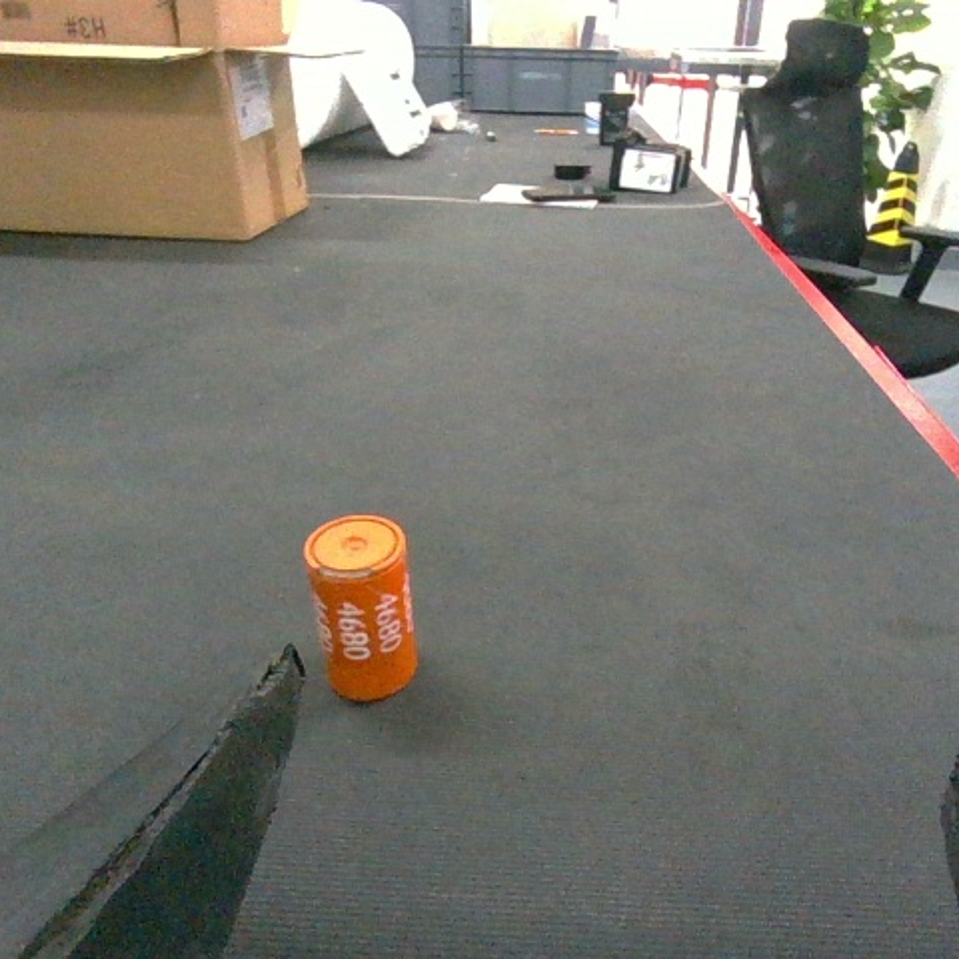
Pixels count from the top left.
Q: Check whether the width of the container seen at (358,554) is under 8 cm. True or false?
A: true
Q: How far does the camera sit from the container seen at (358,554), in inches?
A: 14.4 in
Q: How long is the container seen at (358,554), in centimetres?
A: 9.1 cm
